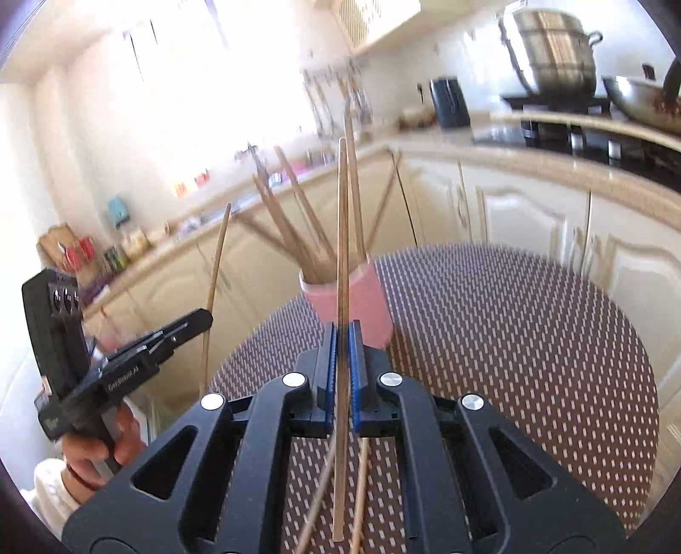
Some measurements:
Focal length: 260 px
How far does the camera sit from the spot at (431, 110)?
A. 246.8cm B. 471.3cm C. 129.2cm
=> C.
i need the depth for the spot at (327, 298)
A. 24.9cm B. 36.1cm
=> A.
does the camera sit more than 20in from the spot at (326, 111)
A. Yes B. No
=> A.
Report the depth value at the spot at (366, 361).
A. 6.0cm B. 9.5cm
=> B.
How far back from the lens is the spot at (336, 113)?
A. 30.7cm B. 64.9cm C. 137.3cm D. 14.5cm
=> C.
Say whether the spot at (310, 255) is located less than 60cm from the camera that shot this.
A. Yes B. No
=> A.
